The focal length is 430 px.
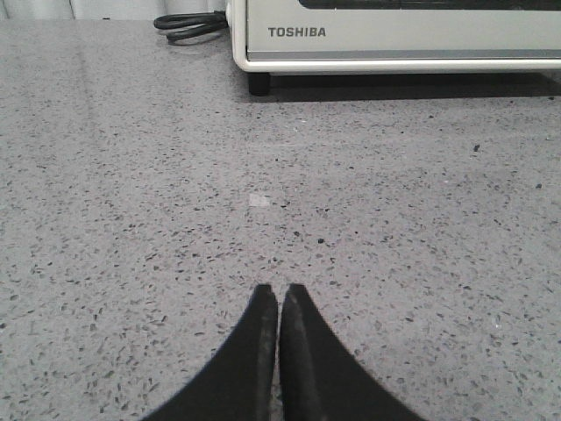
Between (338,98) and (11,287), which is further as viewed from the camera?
(338,98)

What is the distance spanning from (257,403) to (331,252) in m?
0.130

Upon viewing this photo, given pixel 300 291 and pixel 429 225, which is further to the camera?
pixel 429 225

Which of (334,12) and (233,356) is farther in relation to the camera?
(334,12)

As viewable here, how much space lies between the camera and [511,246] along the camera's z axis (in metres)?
0.193

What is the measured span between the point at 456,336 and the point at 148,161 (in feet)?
0.609

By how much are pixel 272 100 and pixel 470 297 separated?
0.209 meters

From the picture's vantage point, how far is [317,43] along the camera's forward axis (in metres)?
0.296

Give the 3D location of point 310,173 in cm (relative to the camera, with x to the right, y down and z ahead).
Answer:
(1.7, -1.1, 24.5)

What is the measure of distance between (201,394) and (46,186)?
0.206 metres

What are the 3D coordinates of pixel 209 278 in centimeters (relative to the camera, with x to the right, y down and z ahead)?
(-3.0, 3.5, 17.8)

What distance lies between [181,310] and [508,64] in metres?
0.293

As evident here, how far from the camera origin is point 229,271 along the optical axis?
0.181 m

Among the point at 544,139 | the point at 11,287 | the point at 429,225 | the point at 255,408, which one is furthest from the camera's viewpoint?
the point at 544,139

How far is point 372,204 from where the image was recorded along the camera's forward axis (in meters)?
0.220

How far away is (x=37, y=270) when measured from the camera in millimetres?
182

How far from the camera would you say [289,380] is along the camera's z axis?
0.282 feet

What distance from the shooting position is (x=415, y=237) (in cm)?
20.0

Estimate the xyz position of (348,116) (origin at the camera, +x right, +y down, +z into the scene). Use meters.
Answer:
(0.047, -0.054, 0.301)

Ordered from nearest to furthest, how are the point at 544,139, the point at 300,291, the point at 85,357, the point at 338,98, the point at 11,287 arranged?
the point at 300,291, the point at 85,357, the point at 11,287, the point at 544,139, the point at 338,98

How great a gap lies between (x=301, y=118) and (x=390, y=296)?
0.532ft

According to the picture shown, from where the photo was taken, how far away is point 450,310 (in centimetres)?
16.7

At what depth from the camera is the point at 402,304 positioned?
168mm
